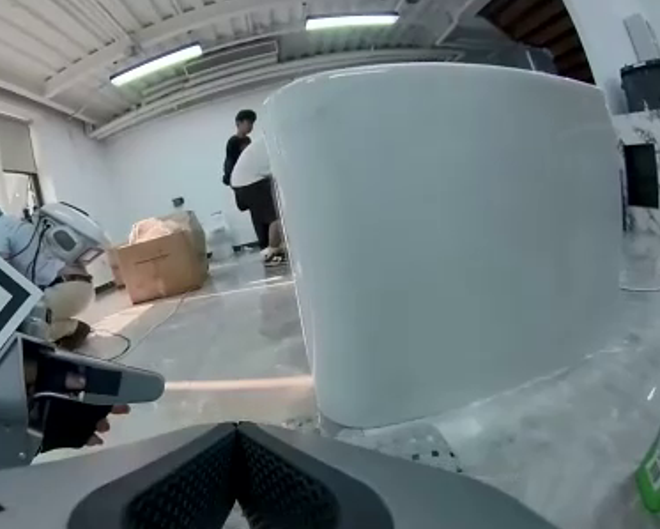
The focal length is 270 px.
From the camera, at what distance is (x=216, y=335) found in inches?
37.15

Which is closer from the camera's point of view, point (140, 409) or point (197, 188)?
point (140, 409)

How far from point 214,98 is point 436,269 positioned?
4.663 meters

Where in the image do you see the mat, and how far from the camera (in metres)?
(432, 453), 0.351 metres

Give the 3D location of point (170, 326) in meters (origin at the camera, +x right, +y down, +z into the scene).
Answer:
(-0.756, 0.299, 1.106)

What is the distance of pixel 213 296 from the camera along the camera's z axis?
5.129 ft

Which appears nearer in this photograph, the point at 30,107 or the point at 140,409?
the point at 140,409

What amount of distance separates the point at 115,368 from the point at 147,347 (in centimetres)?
96.7

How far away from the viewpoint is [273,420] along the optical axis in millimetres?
483

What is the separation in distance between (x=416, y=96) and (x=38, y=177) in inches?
165.31

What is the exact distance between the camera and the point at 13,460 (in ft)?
0.202

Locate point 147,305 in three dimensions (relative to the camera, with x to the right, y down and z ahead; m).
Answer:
(-1.285, 0.281, 1.588)

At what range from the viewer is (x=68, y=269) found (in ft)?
2.965

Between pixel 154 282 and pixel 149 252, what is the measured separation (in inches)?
9.45

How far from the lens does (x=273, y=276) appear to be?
72.21 inches

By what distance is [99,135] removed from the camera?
3.100 metres

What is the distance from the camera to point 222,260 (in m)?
3.295

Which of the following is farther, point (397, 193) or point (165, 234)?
point (165, 234)
